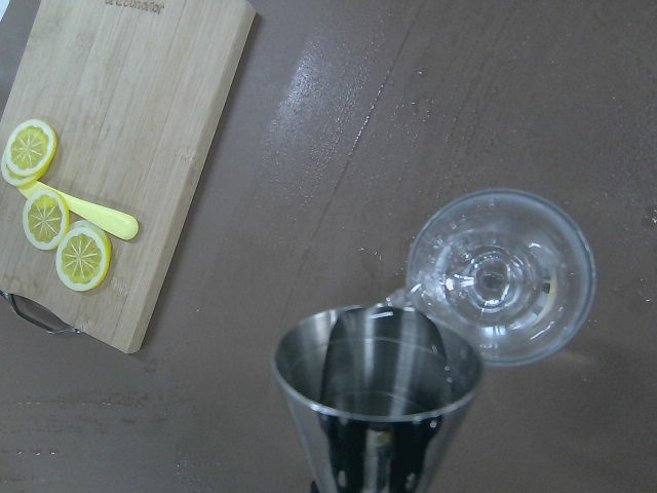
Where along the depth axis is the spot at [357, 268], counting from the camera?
15.1 in.
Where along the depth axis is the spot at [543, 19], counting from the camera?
14.0 in.
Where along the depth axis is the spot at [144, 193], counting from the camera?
16.9 in.
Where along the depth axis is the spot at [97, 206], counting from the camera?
17.1 in.
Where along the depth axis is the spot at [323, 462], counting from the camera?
6.2 in.
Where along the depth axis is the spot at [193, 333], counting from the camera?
16.6 in.
